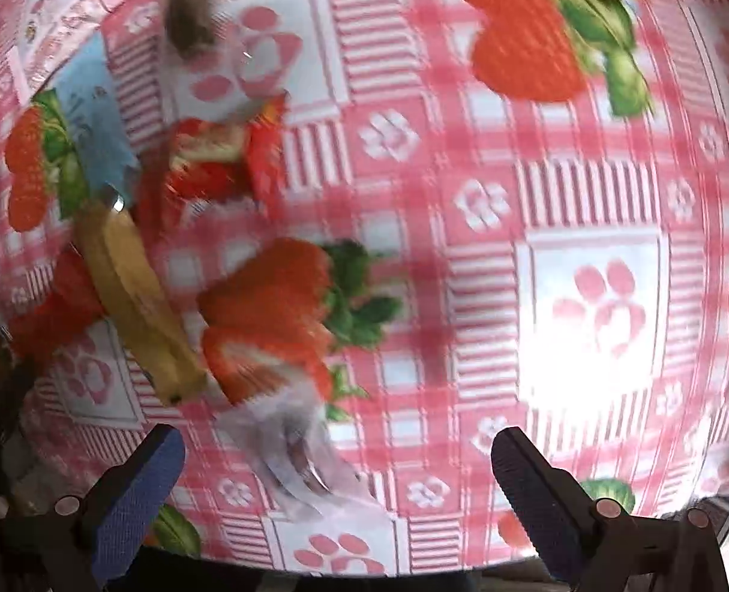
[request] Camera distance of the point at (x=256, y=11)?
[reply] Around 145 mm
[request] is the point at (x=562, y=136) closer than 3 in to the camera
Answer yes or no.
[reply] No
